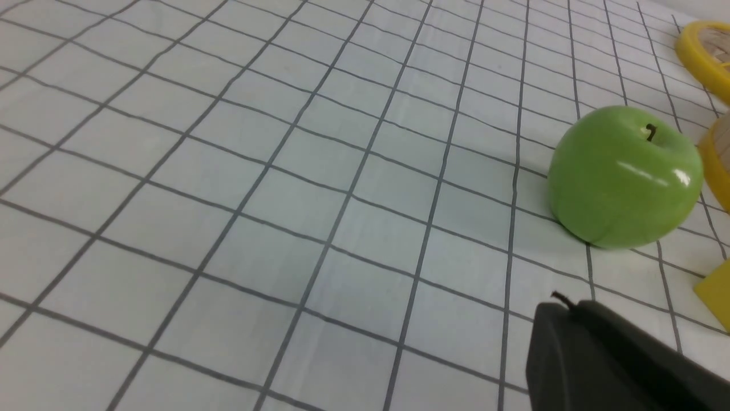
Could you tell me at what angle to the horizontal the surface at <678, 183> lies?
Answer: ~45°
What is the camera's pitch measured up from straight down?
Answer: ~45°
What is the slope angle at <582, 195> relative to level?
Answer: ~90°
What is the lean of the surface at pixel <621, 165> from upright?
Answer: ~35°
